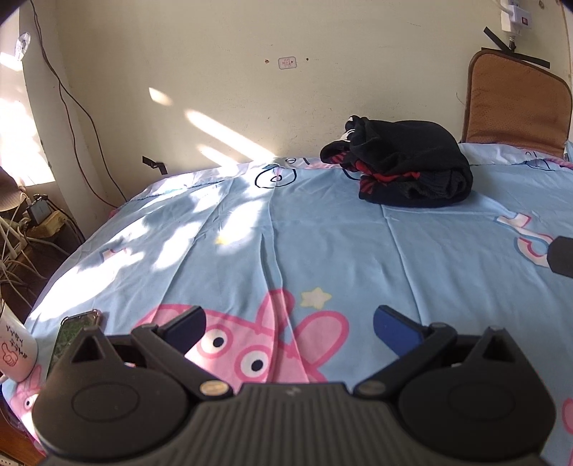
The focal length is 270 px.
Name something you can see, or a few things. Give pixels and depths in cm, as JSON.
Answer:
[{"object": "pink cartoon pig", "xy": [258, 341], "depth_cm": 21.1}]

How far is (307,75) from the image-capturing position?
436 mm

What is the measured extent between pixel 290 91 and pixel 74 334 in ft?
1.748

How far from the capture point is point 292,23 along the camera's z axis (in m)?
0.369

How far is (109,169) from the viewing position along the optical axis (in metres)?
0.581

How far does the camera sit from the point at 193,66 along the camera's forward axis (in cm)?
42.8

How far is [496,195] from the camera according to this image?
1.057 feet

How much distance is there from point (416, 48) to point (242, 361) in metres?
0.572

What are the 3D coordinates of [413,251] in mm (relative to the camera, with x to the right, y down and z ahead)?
(126, 6, 261)

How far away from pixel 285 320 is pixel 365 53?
0.479 metres

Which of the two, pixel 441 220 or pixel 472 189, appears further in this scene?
pixel 472 189

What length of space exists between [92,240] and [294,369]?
0.448 meters

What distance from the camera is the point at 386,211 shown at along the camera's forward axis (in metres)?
0.328

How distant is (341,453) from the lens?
40 millimetres

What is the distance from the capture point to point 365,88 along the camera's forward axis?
1.438 feet

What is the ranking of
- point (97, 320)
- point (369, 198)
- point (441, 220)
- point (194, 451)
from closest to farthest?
point (194, 451) < point (97, 320) < point (441, 220) < point (369, 198)

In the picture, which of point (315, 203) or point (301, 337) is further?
point (315, 203)

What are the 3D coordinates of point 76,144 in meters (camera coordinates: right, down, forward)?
(-0.570, -0.266, 0.491)
